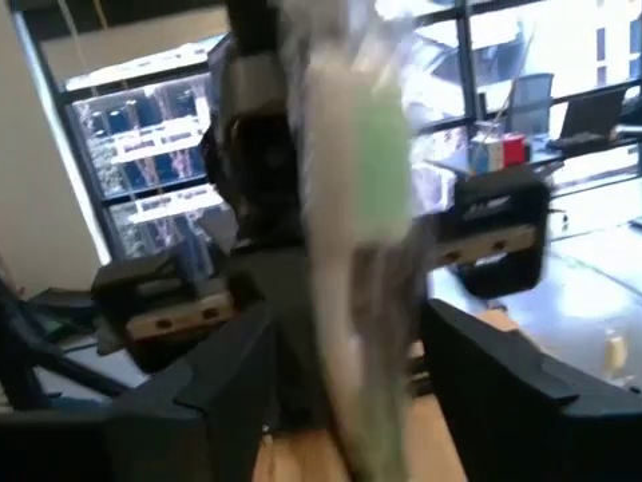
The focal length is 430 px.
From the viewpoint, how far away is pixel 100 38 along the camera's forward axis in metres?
3.182

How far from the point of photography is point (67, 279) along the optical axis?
3.407 m

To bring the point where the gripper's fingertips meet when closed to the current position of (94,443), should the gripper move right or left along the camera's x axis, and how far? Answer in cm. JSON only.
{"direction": "left", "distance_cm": 2.7}

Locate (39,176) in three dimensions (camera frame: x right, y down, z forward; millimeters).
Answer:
(-2108, -485, 3176)

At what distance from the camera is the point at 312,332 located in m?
0.146

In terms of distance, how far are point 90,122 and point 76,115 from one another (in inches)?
4.17

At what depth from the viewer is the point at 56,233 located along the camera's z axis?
3308mm

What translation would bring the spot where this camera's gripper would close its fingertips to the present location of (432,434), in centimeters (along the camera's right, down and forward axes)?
(14.2, 24.3, 47.7)

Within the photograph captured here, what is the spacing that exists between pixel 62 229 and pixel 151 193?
2.394 feet

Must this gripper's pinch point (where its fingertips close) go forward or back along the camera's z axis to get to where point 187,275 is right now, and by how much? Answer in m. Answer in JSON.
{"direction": "forward", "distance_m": 0.072}

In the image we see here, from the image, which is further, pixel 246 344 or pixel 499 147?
pixel 499 147

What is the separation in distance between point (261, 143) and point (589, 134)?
2734mm

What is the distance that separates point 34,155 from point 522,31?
389.7cm

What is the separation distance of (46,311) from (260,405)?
11.785 feet

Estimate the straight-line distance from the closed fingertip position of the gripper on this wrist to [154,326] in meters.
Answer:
0.105

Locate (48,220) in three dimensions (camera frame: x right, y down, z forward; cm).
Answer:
(-209.5, -15.9, 326.9)

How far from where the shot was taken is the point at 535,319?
232.9cm

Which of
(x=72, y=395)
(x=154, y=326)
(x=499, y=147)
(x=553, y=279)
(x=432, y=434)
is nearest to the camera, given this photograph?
(x=154, y=326)

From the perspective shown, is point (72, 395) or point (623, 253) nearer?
point (72, 395)

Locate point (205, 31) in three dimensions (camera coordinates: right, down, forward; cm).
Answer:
(-89.0, -161.0, 329.6)

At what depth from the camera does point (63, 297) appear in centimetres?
330.2

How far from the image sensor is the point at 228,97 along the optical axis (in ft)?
0.522

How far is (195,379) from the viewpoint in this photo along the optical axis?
6.5 cm

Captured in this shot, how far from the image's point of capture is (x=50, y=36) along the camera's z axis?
122.89 inches

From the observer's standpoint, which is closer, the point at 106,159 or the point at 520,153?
the point at 520,153

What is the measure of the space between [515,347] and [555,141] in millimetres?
2691

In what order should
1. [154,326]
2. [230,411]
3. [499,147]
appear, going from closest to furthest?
[230,411] < [154,326] < [499,147]
